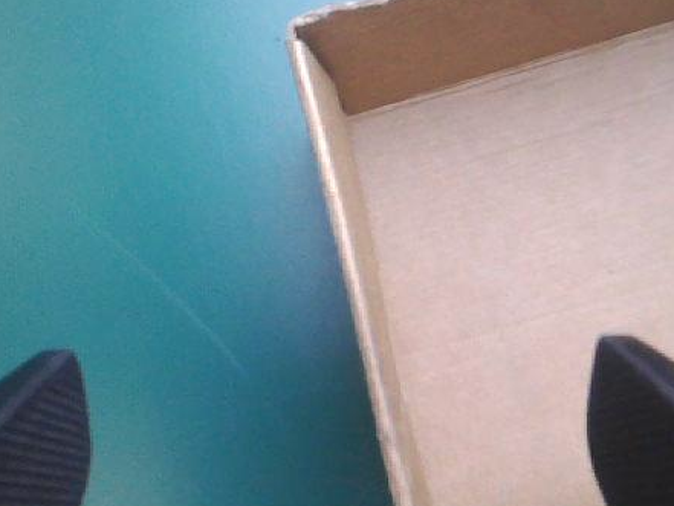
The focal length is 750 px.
The box at (567, 135) sits on which side of the fingers, left or right?
A: left B: right
B: right
What's the along-axis gap between the gripper tips and the box at (567, 135)?
A: 18.8 cm B: 8.2 cm C: 12.4 cm
A: 18.8 cm
